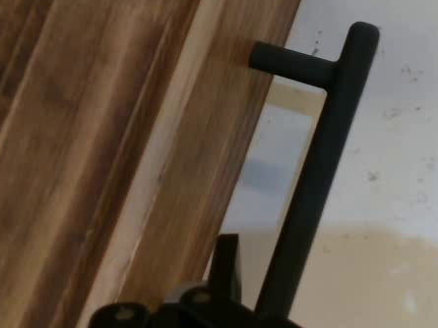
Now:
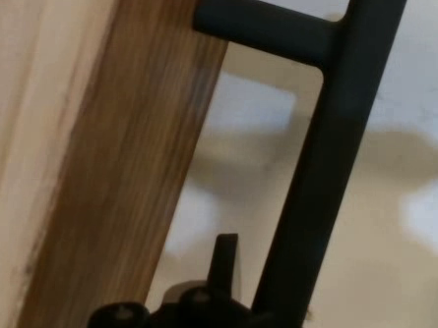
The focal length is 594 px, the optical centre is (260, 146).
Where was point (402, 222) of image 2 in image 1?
out of view
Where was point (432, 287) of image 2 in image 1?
out of view
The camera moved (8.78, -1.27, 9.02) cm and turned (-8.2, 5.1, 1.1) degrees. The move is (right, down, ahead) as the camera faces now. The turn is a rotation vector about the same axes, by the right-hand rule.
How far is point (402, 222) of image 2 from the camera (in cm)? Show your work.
Match in image 1: out of view, so can't triangulate
Depth ≈ 22.5 cm
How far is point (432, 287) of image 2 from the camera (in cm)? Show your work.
Match in image 1: out of view, so can't triangulate
Depth ≈ 22.2 cm
